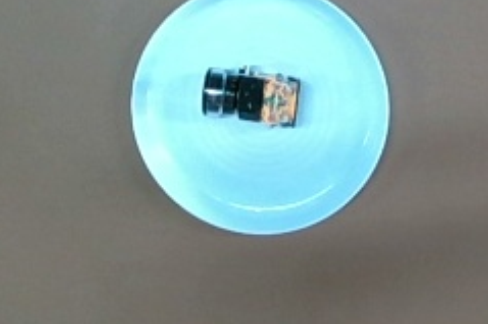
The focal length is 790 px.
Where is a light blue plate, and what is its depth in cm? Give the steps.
Location: (256, 180)
Opposite edges: (131, 108), (388, 108)
Span in the image = 388 - 131 = 257 px
Physical span ≈ 18.6 cm
Distance = focal length · physical span / span in the image = 790 · 18.6 / 257 = 57.2 cm
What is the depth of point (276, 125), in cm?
56.7
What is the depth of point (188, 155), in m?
0.590
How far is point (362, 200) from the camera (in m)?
0.602
